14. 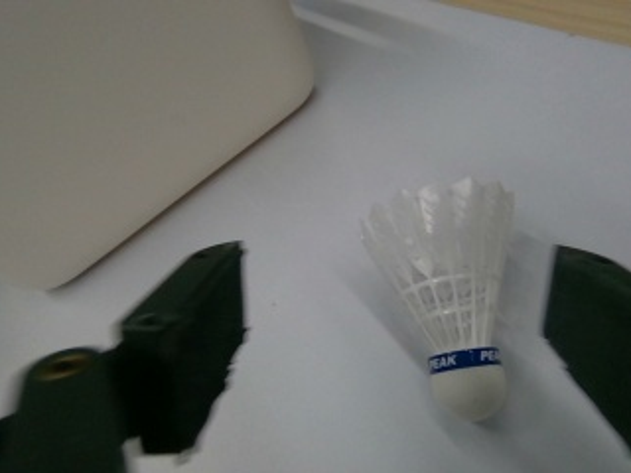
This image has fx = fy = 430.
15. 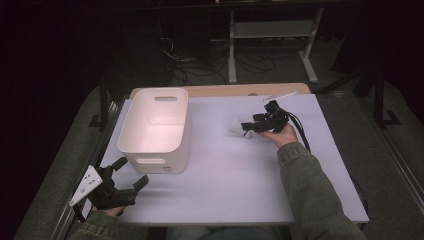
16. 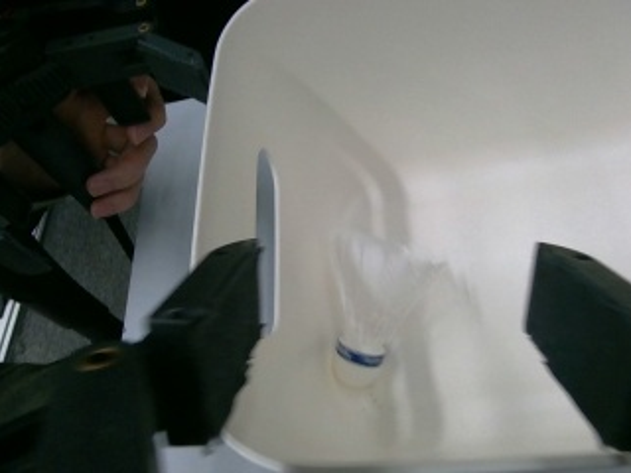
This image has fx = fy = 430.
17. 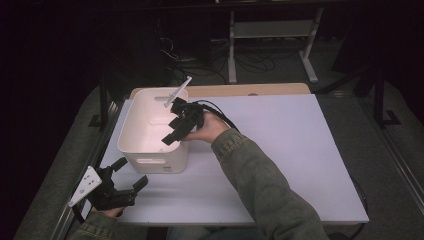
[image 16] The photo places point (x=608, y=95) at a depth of 23.8 centimeters.
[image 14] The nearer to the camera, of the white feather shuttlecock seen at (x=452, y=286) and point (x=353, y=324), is the white feather shuttlecock seen at (x=452, y=286).
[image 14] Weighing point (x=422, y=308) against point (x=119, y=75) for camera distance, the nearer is point (x=422, y=308).
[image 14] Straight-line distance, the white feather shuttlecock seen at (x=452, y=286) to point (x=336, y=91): 20.1 centimeters.
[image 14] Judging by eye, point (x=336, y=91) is 30.4 centimeters from the camera.
